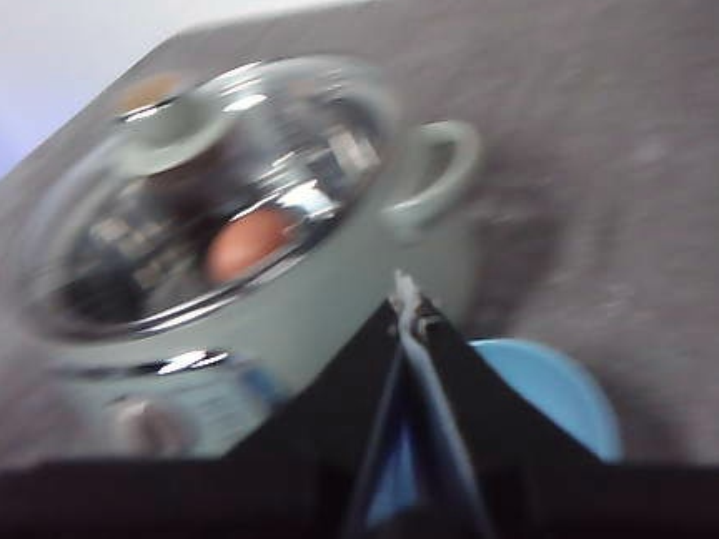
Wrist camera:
Determine the vertical component, in the gripper camera image, of the plate located at (570, 398)'s offset from the gripper's pointing line. Roughly is fine. Say it as you would aloud.
Answer:
Down: fourteen centimetres.
If the hand keeps moving straight where it points, how far until the fingertips are level with the lid located at (180, 213)? Roughly is fine. Say it as you would aloud.
Answer:
Thirty-five centimetres.
What advance is still needed to bring the fingertips level with the plate located at (570, 398)? Roughly is fine. Say it as you would aloud.
Answer:
Sixteen centimetres.
How far do I need to slide sideways to line up with the brown egg located at (248, 245)? Roughly is fine. Say it as you would aloud.
Answer:
Left: nine centimetres.
